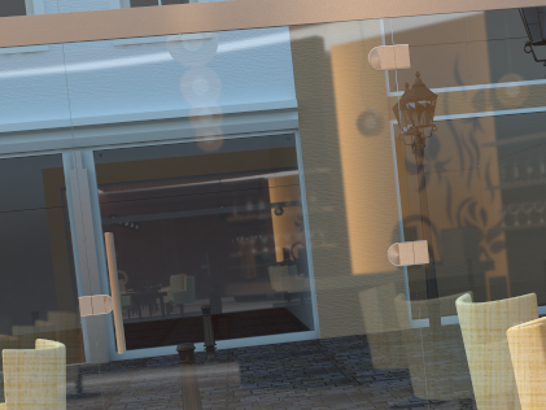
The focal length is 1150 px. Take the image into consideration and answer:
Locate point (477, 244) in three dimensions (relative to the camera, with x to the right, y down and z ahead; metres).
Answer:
(1.06, 0.20, 5.90)

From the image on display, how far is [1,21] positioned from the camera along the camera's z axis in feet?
19.2

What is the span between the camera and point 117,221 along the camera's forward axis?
584cm

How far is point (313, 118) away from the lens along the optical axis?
19.3 feet

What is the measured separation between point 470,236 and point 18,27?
2.47 metres

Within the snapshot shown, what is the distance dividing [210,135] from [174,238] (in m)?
0.54

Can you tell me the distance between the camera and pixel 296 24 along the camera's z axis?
19.4ft

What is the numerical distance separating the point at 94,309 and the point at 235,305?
700mm

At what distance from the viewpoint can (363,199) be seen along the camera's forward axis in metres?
5.89

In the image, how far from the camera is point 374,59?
5.92m

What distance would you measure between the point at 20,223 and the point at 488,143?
239 cm

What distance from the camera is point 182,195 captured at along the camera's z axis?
19.2 feet

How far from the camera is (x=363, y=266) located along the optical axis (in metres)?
5.87

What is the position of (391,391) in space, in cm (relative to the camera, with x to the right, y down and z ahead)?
(61, 96, 585)

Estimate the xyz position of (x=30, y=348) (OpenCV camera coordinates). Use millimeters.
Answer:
(-1201, 715, 5791)

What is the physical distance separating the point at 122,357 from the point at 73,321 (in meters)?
0.30

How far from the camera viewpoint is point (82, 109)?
5.86m

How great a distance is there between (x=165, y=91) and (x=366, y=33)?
3.46 feet
